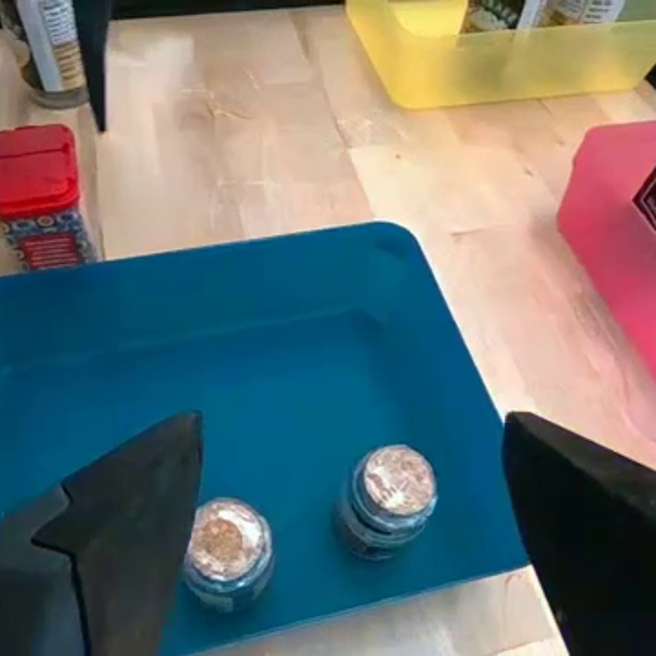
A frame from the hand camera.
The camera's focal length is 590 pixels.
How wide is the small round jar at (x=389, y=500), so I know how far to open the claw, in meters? approximately 0.036 m
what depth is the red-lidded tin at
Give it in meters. approximately 0.313 m
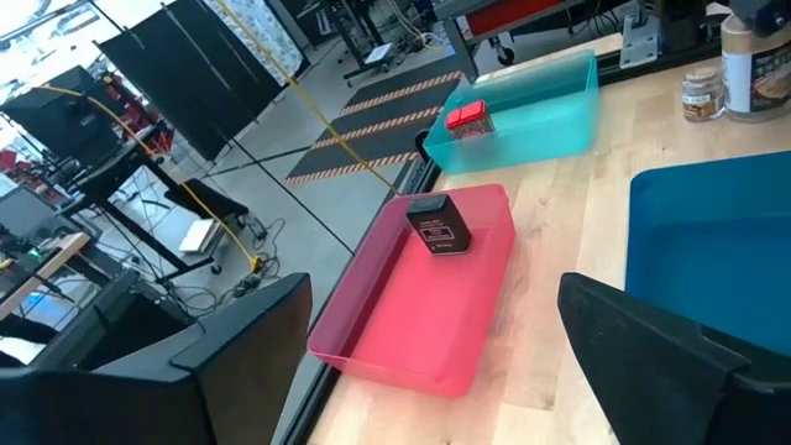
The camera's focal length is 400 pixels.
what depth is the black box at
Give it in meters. approximately 0.498 m
